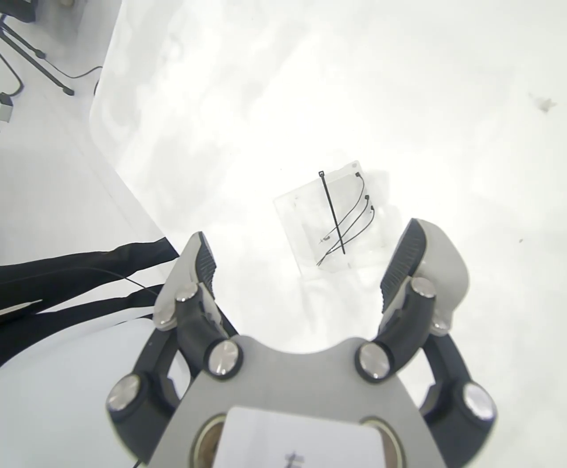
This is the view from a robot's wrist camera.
Which of these two is further from the camera: the spot at pixel (x=515, y=346), the spot at pixel (x=114, y=34)?
The spot at pixel (x=114, y=34).
At what distance from the camera does the spot at pixel (x=527, y=347) appear? Say it as you would aloud.
Seventeen centimetres.
What is the depth value of the spot at pixel (x=311, y=280)? Say it as you would aloud.
Twenty-four centimetres.
Which is nearest the camera out of the spot at pixel (x=405, y=96) and the spot at pixel (x=258, y=189)?
The spot at pixel (x=405, y=96).
How far apart are the spot at pixel (x=515, y=346) and the spot at pixel (x=114, y=34) in real space, point to point? Say it as you would aloud.
Sixty-six centimetres.
Distance of the spot at pixel (x=234, y=132) from the lens? Say it as you would aloud.
Twenty-six centimetres.
how far is the spot at pixel (x=258, y=189) from the spot at pixel (x=405, y=96) in real life
Say it as you would aloud.
Eighteen centimetres.
